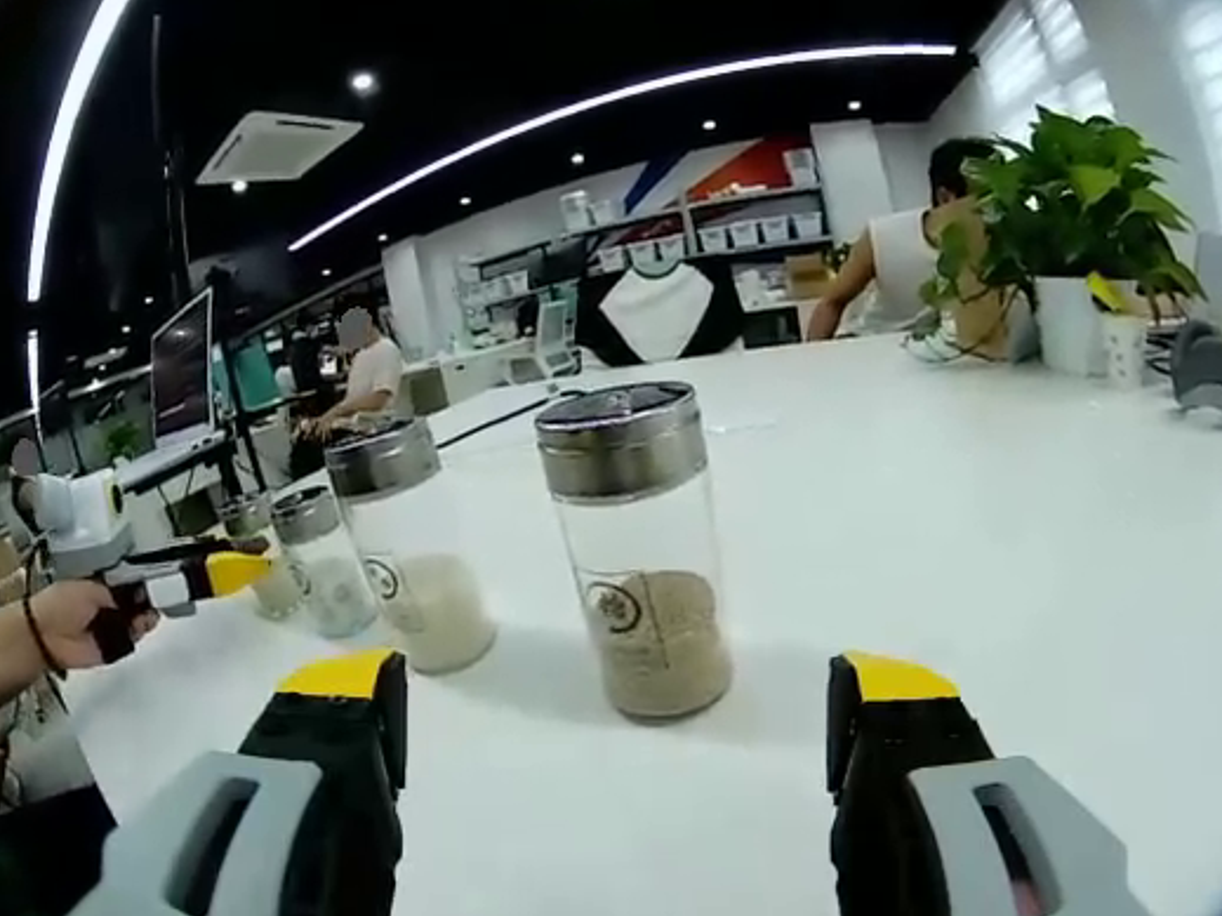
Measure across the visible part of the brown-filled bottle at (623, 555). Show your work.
Physical size ≈ 4.9 cm
Endpoints: (570, 564), (716, 541)
Apparent size = √((716 − 570)² + (564 − 541)²) = 148 px
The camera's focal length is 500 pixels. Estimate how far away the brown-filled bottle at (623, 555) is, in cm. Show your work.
Distance = focal length × physical size ÷ apparent size = 500 × 4.9 ÷ 148 = 16.6 cm
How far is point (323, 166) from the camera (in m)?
3.166
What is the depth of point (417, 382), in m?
3.602
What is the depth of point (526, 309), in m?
5.542
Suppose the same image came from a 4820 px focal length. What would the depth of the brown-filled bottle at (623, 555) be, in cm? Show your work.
Distance = focal length × physical size ÷ apparent size = 4820 × 4.9 ÷ 148 = 159.6 cm
